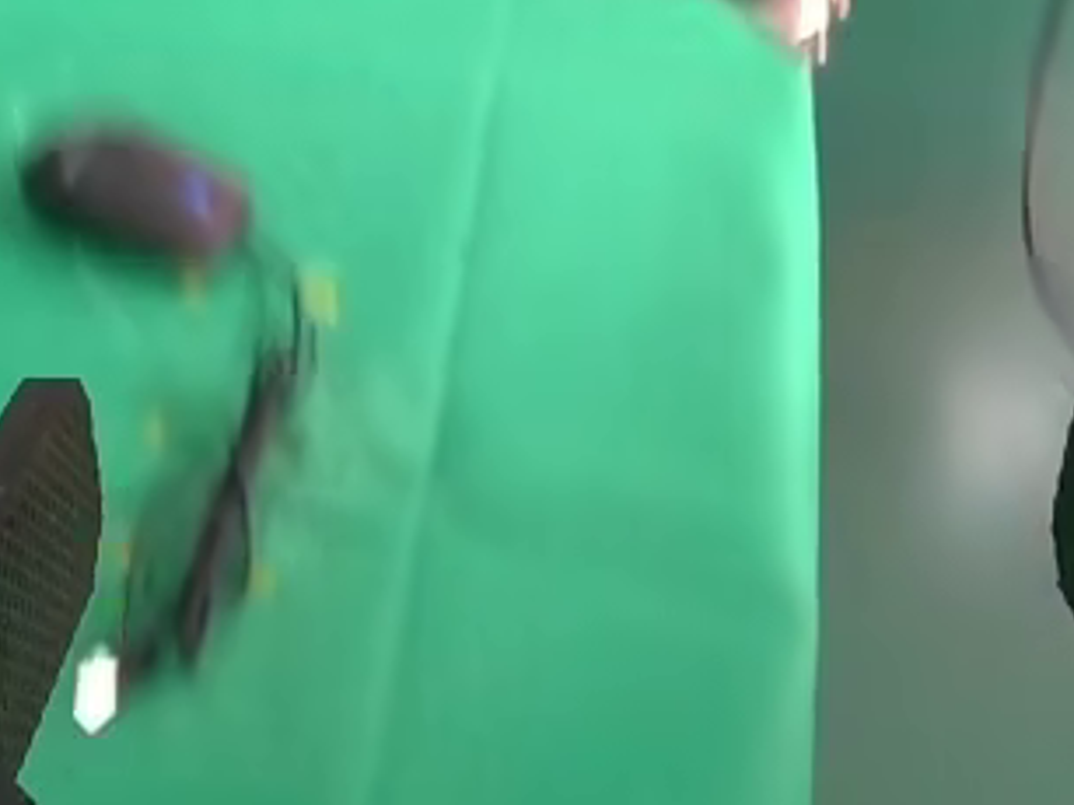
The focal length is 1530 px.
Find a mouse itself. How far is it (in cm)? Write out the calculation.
Pixel: (117, 180)
Endpoints: (26, 163), (247, 218)
Apparent size = √((247 − 26)² + (218 − 163)²) = 228 px
Actual size ≈ 10.1 cm
Depth = focal length × actual size ÷ apparent size = 1530 × 10.1 ÷ 228 = 67.8 cm
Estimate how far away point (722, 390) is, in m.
0.654
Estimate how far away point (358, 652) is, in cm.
55.0
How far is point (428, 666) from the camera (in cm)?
55.4
